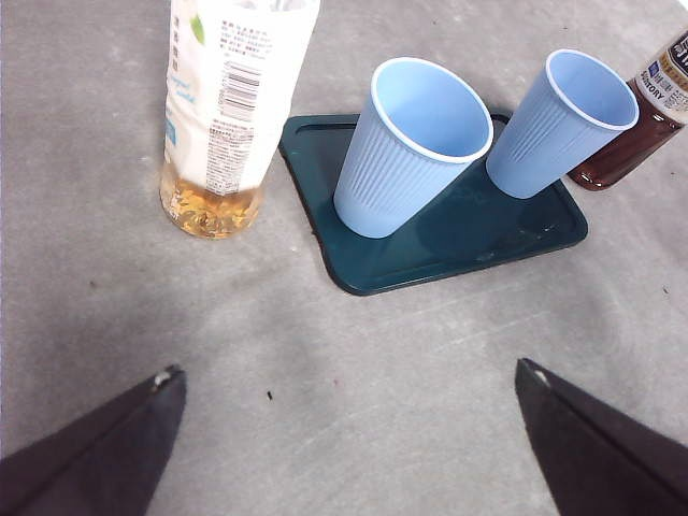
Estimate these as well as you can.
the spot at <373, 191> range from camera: 323 mm
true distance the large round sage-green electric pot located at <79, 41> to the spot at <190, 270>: not in frame
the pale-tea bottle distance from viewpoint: 230 mm
